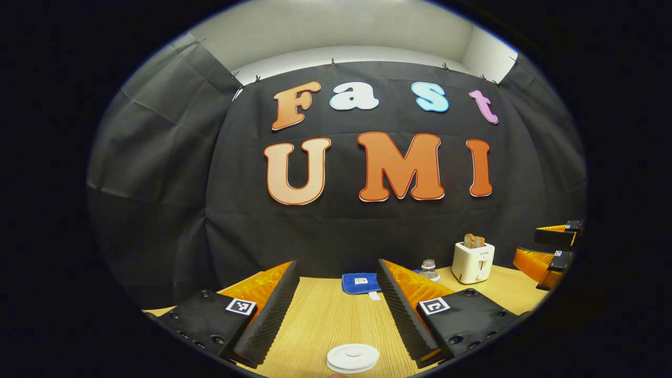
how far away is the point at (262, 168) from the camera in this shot Close to 32.6 centimetres.
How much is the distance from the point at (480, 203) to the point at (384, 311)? It comes to 31.8 centimetres.
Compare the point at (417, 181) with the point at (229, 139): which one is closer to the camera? The point at (417, 181) is closest.
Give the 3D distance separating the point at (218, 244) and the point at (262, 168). Somewhere around 24.5 centimetres.
